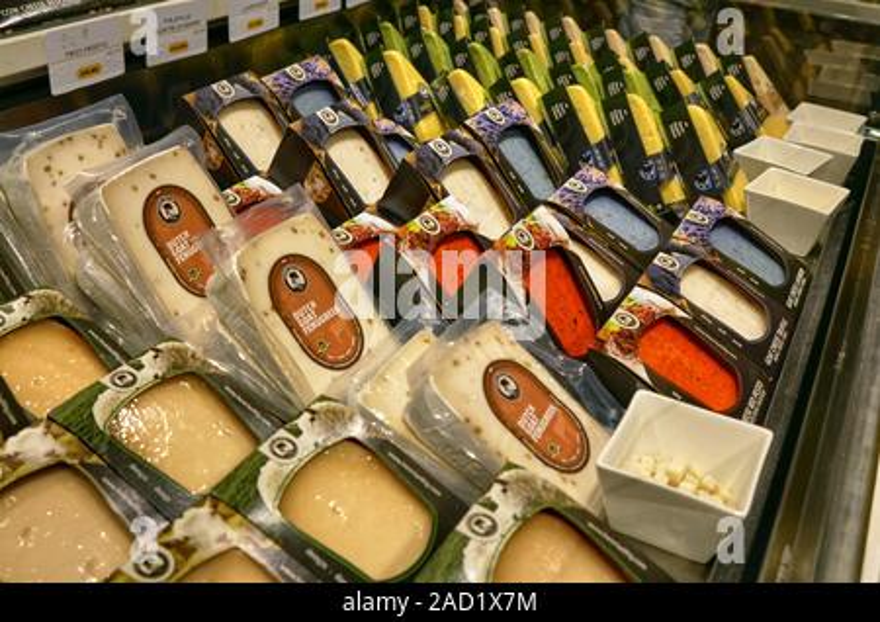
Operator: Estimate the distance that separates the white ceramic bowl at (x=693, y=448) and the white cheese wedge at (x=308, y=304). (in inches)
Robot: 11.0
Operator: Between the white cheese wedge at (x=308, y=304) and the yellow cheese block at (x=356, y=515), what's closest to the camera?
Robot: yellow cheese block
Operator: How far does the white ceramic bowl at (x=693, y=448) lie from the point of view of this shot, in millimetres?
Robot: 847
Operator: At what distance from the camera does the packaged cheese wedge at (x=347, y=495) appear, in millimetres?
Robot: 800
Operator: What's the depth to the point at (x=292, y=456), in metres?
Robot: 0.785
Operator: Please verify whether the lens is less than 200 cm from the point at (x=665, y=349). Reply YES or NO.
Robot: YES
